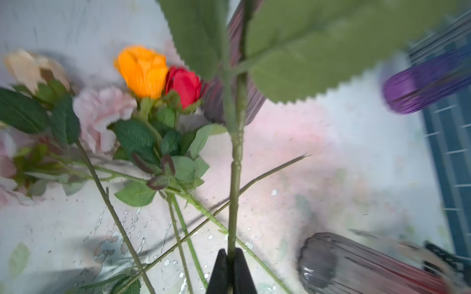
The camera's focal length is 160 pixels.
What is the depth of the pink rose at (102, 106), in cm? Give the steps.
Actual size ~ 6.5 cm
Edges: (83, 140), (114, 87)
Apparent size = sqrt((114 - 83)**2 + (140 - 87)**2) = 61 px
Depth = focal length * actual size / apparent size = 160 * 6.5 / 61 = 17.0 cm
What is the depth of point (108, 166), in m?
0.220
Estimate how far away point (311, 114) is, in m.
0.356
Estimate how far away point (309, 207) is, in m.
0.312
